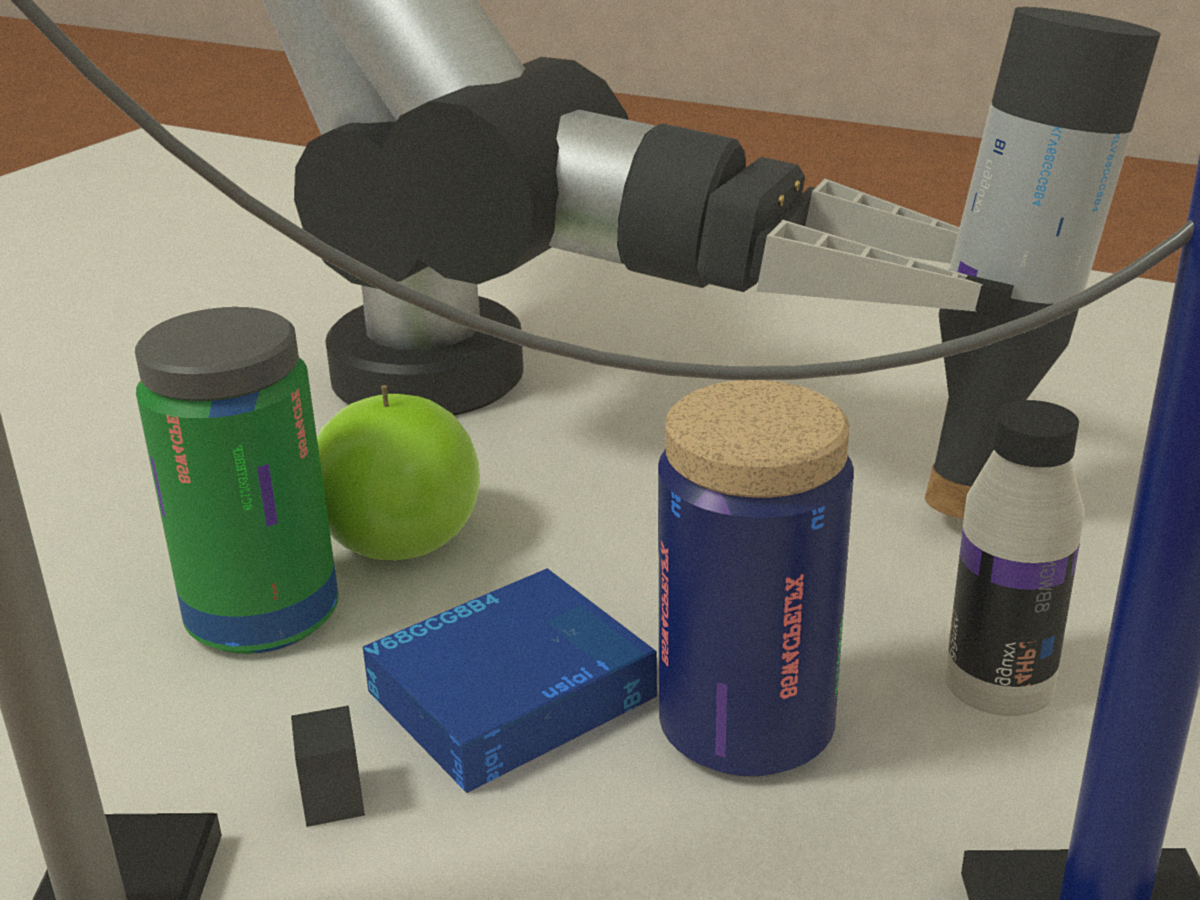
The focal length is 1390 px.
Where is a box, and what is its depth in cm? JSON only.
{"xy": [509, 676], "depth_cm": 55.2}
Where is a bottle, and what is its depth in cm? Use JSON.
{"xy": [1017, 563], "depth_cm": 52.8}
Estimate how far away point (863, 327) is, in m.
0.903
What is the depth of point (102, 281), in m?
1.006
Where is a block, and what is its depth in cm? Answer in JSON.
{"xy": [327, 765], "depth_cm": 50.5}
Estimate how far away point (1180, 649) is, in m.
0.386
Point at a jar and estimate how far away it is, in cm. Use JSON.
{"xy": [752, 574], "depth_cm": 48.3}
